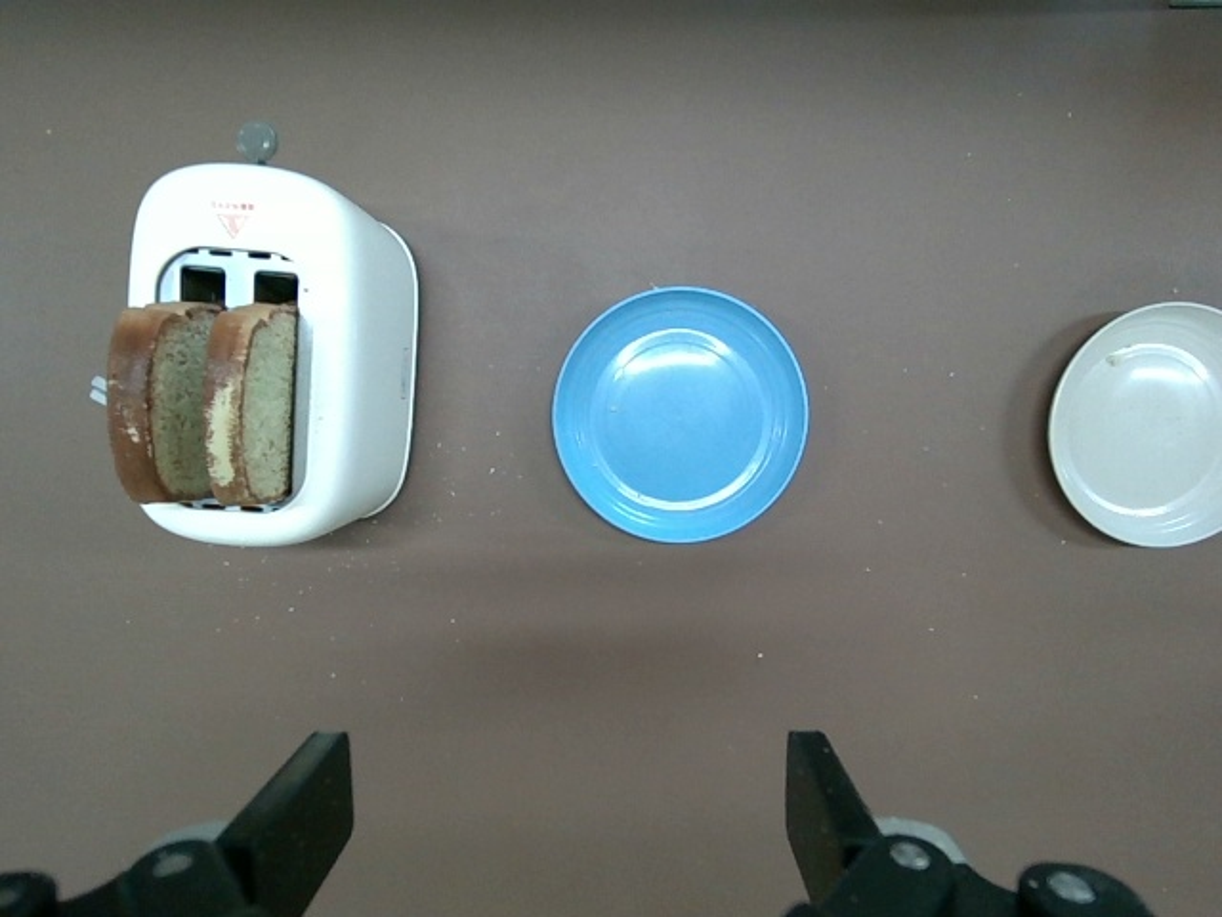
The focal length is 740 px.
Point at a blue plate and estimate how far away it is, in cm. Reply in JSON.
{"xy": [680, 392], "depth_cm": 59.0}
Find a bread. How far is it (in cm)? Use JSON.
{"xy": [159, 342], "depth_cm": 36.1}
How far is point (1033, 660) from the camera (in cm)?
62.9
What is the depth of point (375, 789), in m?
0.618
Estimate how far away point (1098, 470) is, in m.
0.606
